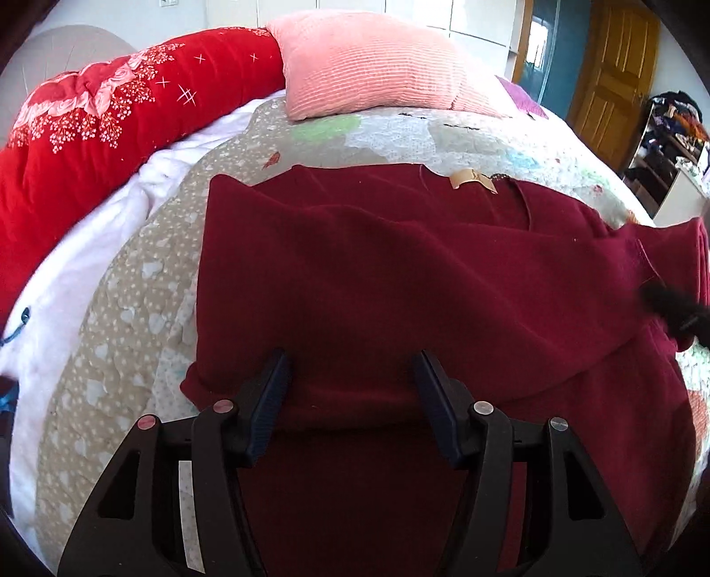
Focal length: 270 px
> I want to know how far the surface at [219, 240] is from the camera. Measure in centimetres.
Estimated at 14.4 centimetres.
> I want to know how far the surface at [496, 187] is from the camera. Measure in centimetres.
Estimated at 22.4 centimetres.
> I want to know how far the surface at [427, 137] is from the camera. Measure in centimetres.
Estimated at 28.4 centimetres.
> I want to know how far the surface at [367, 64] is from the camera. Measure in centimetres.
Estimated at 27.5 centimetres.
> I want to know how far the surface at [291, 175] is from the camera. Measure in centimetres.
Estimated at 19.9 centimetres.
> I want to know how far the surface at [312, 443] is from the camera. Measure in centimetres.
Estimated at 10.5 centimetres.
